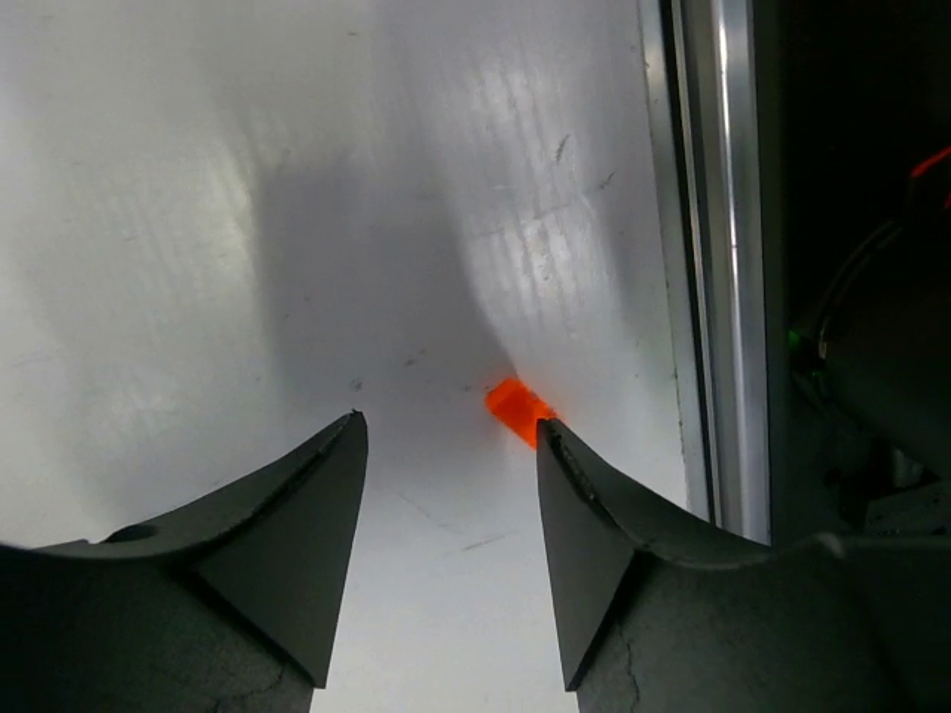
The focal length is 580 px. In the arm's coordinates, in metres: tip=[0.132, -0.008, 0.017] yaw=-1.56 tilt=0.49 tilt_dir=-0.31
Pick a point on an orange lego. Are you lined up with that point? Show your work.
Orange lego: at (516, 407)
Spot straight below the gripper: (443, 399)
Error right in the picture ≈ 0.021 m
Error up in the picture ≈ -0.004 m
Picture right, in the arm's axes = (cos(yaw), sin(yaw)) = (cos(-1.56), sin(-1.56)) = (0.011, -1.000)
Picture up, in the arm's axes = (-sin(yaw), cos(yaw)) = (1.000, 0.011)
Move = error right · picture right + error up · picture up = 0.021 · (0.011, -1.000) + (-0.004) · (1.000, 0.011) = (-0.004, -0.021) m
New position = tip + move = (0.132, -0.008) + (-0.004, -0.021) = (0.128, -0.029) m
Distance to move = √((-0.004)² + (-0.021)²) = 0.021 m
Lined up (within 0.02 m)? 0.021 ≥ 0.02, so no
